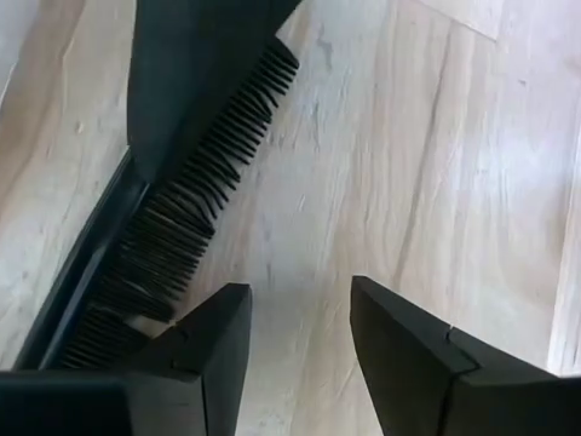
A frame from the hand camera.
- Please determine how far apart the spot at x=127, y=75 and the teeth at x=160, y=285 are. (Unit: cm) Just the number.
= 6.1
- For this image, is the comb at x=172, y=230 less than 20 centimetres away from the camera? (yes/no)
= yes
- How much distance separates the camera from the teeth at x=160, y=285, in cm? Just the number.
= 11.0
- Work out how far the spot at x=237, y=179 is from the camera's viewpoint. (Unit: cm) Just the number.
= 12.4
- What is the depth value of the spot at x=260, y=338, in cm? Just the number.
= 12.8
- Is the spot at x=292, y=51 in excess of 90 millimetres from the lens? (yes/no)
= yes
